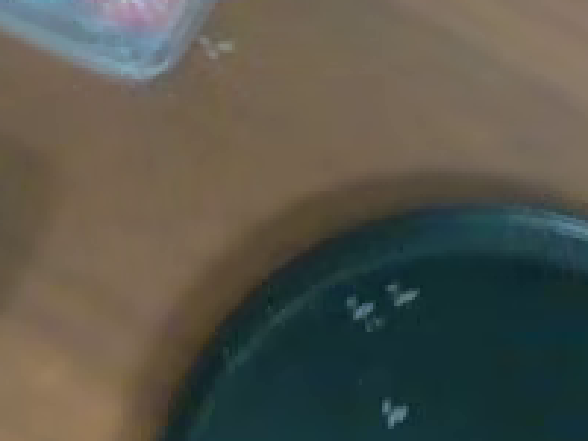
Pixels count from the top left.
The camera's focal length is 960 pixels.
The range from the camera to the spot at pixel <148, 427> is 44 centimetres.
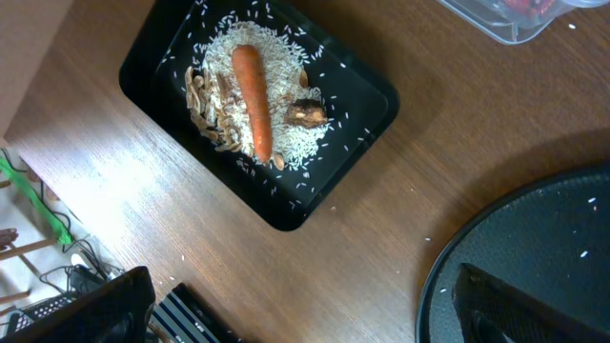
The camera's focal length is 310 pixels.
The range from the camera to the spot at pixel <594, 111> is 28 centimetres.
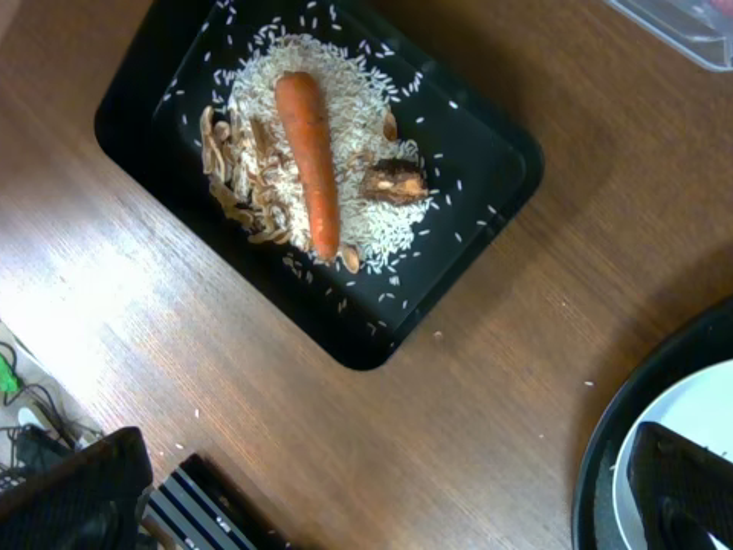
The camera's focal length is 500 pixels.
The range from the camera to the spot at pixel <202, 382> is 42 centimetres.
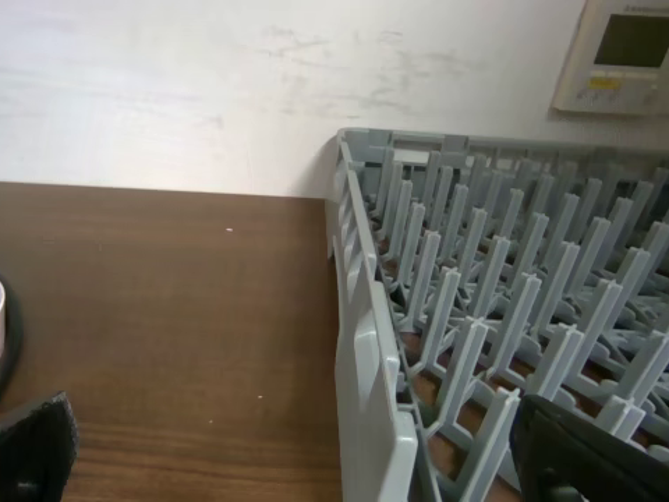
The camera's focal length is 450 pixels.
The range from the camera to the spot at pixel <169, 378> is 32 centimetres.
